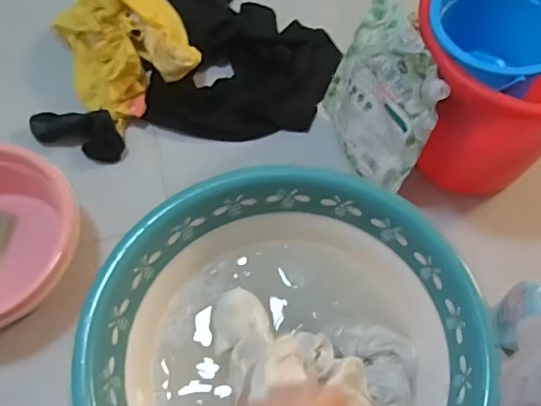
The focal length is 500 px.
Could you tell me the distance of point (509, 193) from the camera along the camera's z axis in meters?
1.013

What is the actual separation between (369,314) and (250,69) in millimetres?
596

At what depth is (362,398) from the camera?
1.513ft

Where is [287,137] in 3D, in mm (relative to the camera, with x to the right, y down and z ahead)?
(38, -123, 1005)

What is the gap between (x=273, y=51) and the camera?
0.983 m

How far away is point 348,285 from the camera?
0.587 m

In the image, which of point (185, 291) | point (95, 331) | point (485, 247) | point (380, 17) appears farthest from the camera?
point (485, 247)

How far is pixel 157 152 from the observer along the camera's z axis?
1001 mm

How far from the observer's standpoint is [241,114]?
3.316 ft

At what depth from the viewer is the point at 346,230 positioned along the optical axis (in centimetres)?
60.1

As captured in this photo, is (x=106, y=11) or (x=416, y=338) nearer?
(x=416, y=338)

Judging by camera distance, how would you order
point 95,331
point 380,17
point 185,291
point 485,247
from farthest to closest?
point 485,247 → point 380,17 → point 185,291 → point 95,331

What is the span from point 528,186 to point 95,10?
91.6 cm

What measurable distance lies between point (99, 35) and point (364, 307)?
75.0 centimetres

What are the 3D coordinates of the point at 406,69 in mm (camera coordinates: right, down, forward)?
(209, -197, 771)

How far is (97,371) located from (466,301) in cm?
34.4

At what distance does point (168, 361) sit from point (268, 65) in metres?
0.650

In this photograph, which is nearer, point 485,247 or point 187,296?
point 187,296

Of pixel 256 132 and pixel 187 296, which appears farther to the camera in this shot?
pixel 256 132

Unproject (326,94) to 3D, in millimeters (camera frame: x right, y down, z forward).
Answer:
(113, -204, 994)

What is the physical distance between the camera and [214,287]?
0.556 m

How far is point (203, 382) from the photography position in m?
0.504

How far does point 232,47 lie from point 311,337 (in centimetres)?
66.9
